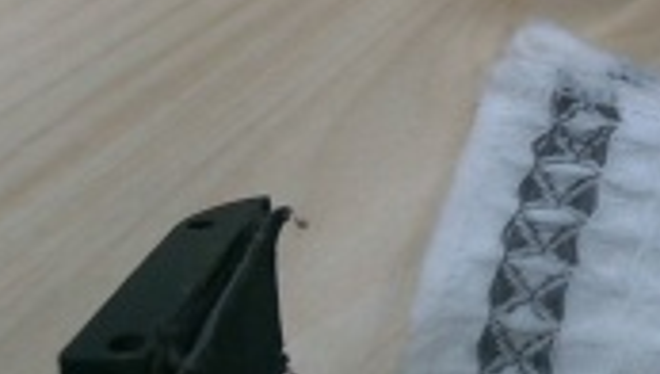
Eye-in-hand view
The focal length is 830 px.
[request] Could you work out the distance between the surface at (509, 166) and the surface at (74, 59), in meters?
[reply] 0.091 meters
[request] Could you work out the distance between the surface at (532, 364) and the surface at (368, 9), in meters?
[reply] 0.083 meters
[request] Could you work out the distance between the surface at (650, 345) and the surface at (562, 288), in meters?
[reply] 0.019 meters
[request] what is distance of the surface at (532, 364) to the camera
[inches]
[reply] 5.6 inches
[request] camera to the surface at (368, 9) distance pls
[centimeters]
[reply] 17.9 centimeters
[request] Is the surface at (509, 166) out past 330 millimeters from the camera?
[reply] Nope
